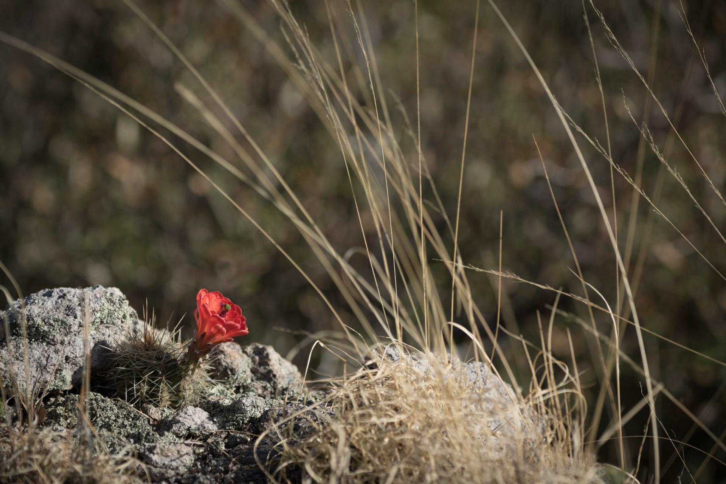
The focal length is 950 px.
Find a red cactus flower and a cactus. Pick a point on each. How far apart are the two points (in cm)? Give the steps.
Red cactus flower: pixel (215, 322), depth: about 70.6 cm
Cactus: pixel (155, 369), depth: about 71.6 cm
Offset in the image plane: about 5.9 cm
Depth offset = 71.6 - 70.6 = 1.0 cm
Distance = sqrt(offset in the image plane^2 + depth offset^2) = sqrt(5.9^2 + 1.0^2) = 6.0 cm
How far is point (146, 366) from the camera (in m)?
0.716
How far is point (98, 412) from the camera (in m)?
0.696
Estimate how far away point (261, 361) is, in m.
0.832
